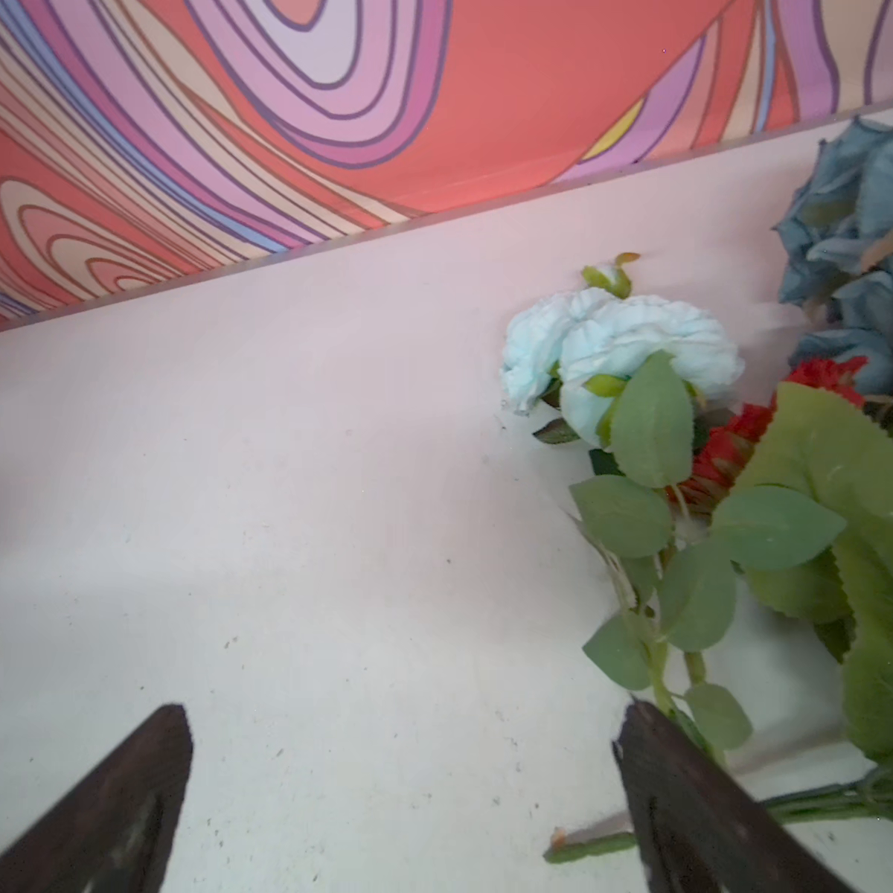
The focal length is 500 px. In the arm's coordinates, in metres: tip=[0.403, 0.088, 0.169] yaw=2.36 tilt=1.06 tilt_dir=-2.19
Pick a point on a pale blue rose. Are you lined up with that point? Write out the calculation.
Pale blue rose: at (623, 348)
Going straight down, the gripper lands at: (492, 762)
Offset right in the image ≈ 0.081 m
Offset up in the image ≈ 0.144 m
Image right, in the arm's axes = (cos(yaw), sin(yaw)) = (cos(2.36), sin(2.36)) = (-0.710, 0.704)
Image up, in the arm's axes = (-sin(yaw), cos(yaw)) = (-0.704, -0.710)
Move = offset right × image right + offset up × image up = 0.081 × (-0.710, 0.704) + 0.144 × (-0.704, -0.710) = (-0.159, -0.045) m
New position = tip + move = (0.403, 0.088) + (-0.159, -0.045) = (0.244, 0.043) m
Distance to move = √((-0.159)² + (-0.045)²) = 0.165 m
Lined up (within 0.02 m)? 0.165 ≥ 0.02, so no
